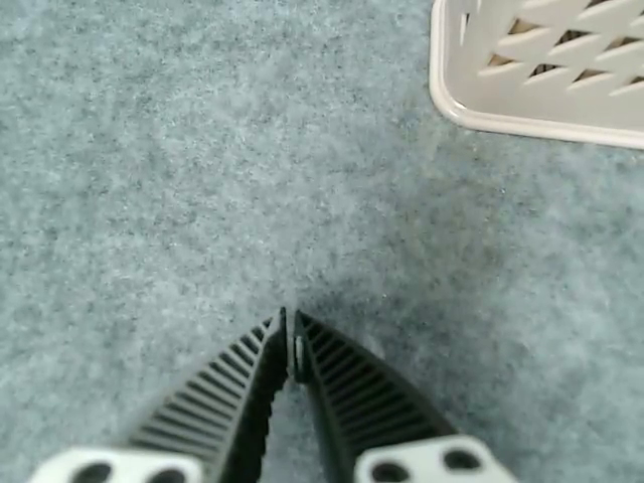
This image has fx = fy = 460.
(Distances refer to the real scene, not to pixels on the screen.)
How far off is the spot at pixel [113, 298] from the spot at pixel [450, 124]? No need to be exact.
14 centimetres
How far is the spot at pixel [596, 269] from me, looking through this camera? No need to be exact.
17 centimetres
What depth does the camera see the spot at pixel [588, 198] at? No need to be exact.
17 centimetres
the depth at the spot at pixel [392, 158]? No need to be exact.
17 centimetres
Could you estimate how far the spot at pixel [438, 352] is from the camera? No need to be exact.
16 centimetres
